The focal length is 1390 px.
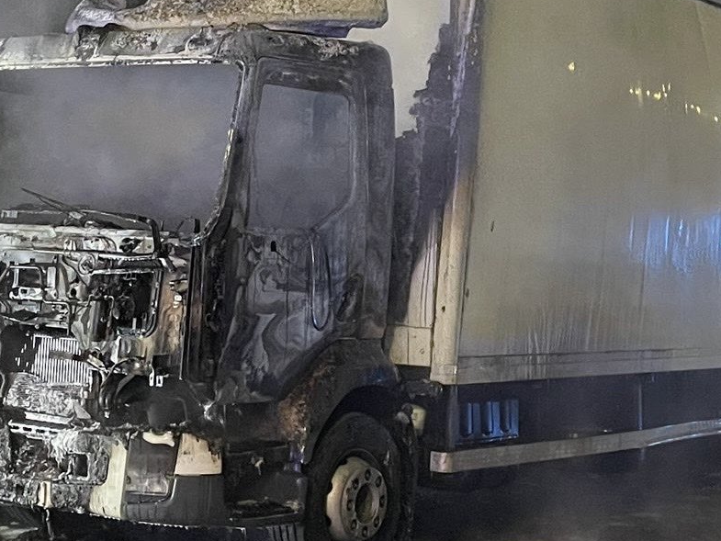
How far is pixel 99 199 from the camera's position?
252 inches

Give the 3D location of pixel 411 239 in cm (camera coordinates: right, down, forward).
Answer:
(25, -16, 691)

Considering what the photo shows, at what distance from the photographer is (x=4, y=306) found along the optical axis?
6.19 m

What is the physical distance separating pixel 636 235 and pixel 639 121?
0.66 metres

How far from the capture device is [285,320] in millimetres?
6262

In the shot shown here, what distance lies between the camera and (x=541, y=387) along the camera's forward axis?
7.81 metres

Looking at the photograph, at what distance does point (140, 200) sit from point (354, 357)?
1.25 metres

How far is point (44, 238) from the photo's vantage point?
616 centimetres

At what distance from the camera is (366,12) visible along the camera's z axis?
669cm

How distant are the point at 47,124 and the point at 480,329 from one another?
2371 mm

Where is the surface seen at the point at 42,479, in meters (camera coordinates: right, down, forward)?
(-1.38, 0.91, 6.00)

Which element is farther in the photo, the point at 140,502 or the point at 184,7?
the point at 184,7

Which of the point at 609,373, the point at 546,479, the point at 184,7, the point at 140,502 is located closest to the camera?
the point at 140,502

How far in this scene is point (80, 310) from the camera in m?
6.00

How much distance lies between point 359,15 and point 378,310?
1.42m

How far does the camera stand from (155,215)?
6263 mm

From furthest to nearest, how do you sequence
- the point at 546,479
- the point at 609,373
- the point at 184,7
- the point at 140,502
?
the point at 546,479 > the point at 609,373 > the point at 184,7 > the point at 140,502

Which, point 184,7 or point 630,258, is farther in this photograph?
point 630,258

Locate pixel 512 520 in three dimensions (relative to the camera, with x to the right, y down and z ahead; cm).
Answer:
(92, 154, 879)

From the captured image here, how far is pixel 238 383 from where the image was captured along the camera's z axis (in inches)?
239

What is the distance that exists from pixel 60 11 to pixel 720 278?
6254 millimetres

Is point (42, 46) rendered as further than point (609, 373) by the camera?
No

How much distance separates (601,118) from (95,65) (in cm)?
288
